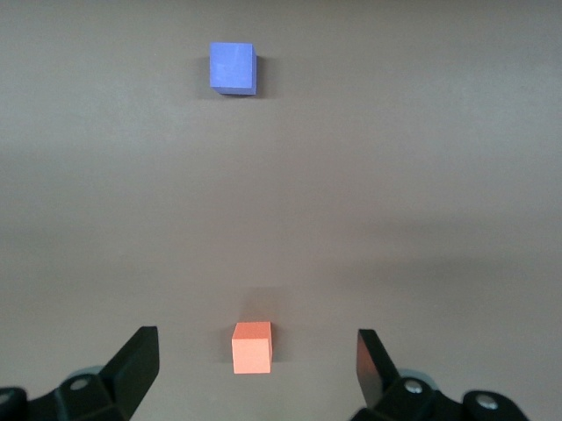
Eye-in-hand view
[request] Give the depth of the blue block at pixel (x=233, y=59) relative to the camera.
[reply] 18.7 inches.
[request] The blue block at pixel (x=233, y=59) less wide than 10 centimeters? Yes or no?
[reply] Yes.
